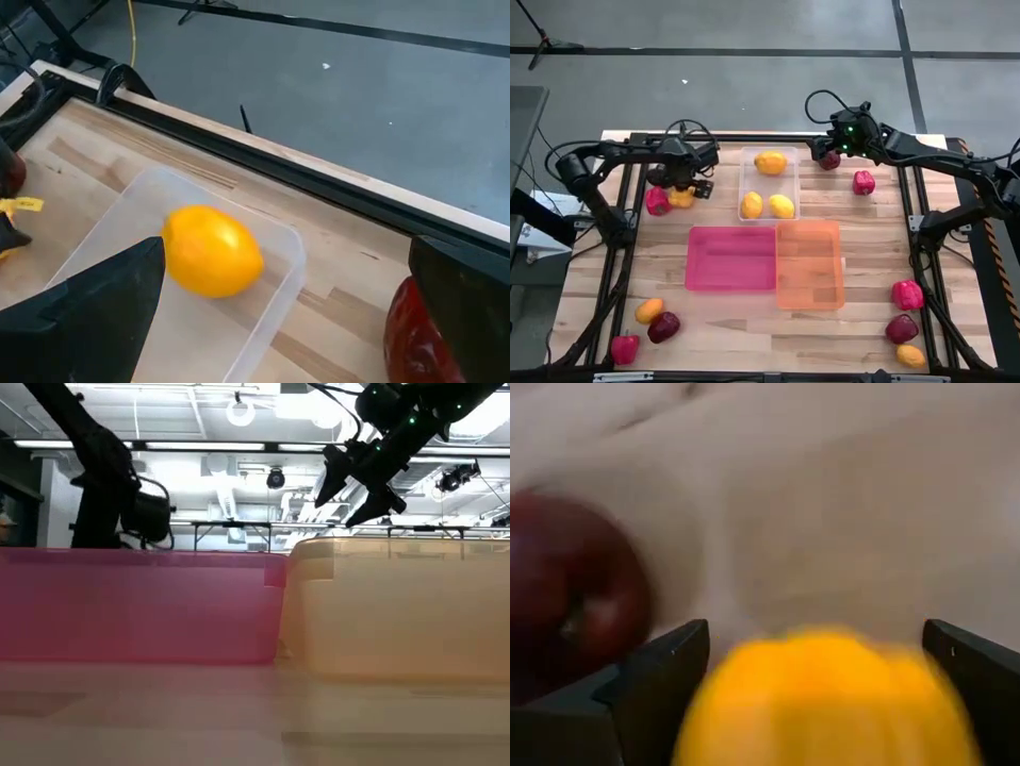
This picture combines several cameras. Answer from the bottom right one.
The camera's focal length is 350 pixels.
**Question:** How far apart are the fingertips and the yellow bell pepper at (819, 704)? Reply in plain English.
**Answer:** approx 0.039 m

